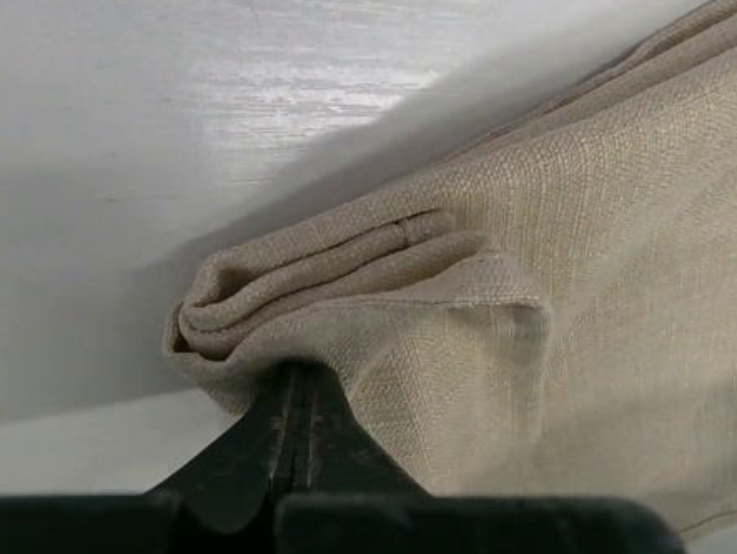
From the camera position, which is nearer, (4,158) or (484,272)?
(4,158)

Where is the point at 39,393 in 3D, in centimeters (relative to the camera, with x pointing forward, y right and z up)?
(12.8, -6.8, -2.4)

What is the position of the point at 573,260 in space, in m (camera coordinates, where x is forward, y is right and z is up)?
(0.162, 0.050, 0.004)

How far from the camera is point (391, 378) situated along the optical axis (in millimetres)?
156

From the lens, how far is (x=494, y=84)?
131mm

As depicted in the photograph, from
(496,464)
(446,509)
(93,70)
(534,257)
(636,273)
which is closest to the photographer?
(446,509)

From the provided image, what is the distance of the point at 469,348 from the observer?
0.164 meters

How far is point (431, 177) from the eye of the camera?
0.133 m

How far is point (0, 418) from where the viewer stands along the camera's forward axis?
0.128 metres

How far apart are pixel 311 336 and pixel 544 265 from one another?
6.1 cm

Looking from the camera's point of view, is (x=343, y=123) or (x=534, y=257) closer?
(x=343, y=123)

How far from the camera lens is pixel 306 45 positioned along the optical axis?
111 millimetres

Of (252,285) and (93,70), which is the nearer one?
(93,70)

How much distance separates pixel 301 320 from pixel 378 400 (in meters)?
0.037

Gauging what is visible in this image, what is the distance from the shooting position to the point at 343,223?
0.132m

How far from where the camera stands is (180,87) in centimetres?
10.7

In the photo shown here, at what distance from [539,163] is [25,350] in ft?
0.364

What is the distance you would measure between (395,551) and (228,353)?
0.361 ft

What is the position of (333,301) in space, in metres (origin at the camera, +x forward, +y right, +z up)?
(0.135, -0.007, -0.005)

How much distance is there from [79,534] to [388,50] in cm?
10.3

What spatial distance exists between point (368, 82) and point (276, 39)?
0.019m

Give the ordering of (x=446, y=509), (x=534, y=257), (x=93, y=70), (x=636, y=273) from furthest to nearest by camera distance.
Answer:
(x=636, y=273), (x=534, y=257), (x=93, y=70), (x=446, y=509)

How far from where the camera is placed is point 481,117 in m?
0.134
